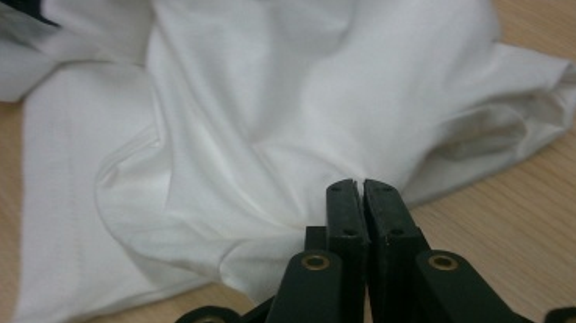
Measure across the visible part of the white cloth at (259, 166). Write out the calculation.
Actual size ≈ 19.1 cm
Edge pixels: (25, 170), (510, 163)
Size in pixels = √((510 − 25)² + (170 − 163)²) = 485 px
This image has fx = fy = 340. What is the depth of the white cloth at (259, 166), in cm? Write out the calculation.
Distance = focal length × actual size / size in pixels = 340 × 19.1 / 485 = 13.4 cm
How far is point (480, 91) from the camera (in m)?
0.114
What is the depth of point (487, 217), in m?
0.128
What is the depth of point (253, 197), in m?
0.109
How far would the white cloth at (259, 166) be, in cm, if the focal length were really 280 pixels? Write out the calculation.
Distance = focal length × actual size / size in pixels = 280 × 19.1 / 485 = 11.0 cm
